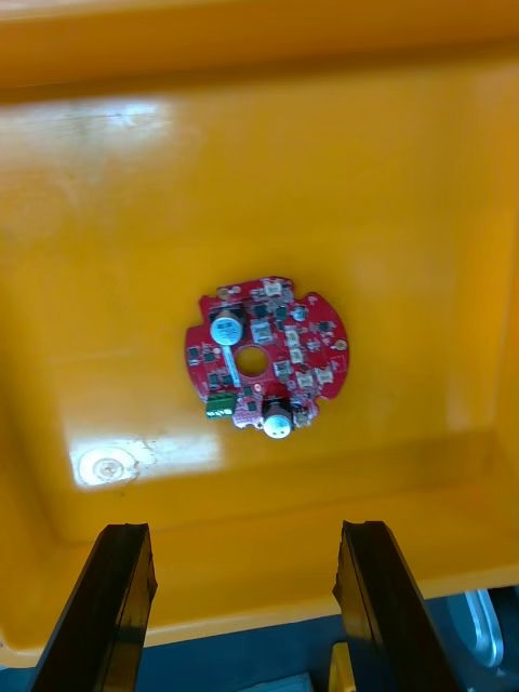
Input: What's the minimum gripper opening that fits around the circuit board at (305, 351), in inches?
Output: Around 3.6 in, I'd say.
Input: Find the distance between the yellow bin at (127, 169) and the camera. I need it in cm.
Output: 20.2 cm, roughly.
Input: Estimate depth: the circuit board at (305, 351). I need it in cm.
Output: It's about 23.3 cm away.
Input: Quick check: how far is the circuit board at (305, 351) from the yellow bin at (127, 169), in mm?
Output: Close to 129 mm.
